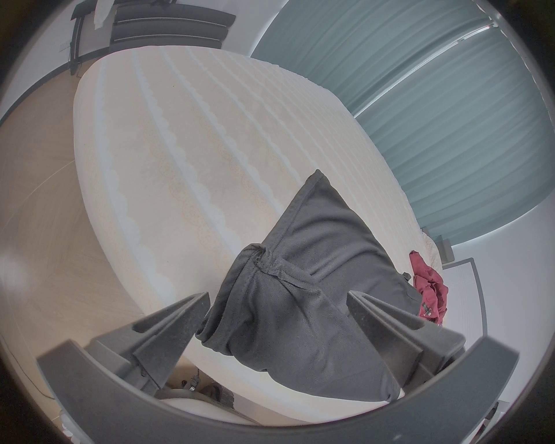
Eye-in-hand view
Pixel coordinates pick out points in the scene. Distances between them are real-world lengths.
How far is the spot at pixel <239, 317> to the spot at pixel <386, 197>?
695 mm.
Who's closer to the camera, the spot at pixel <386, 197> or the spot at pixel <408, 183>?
The spot at pixel <386, 197>.
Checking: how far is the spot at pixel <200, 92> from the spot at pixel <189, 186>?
208 mm.
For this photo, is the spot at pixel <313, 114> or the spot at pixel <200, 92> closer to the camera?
The spot at pixel <200, 92>.
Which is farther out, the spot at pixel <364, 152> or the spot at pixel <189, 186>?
The spot at pixel <364, 152>.
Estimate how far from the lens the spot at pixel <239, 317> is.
122 mm.
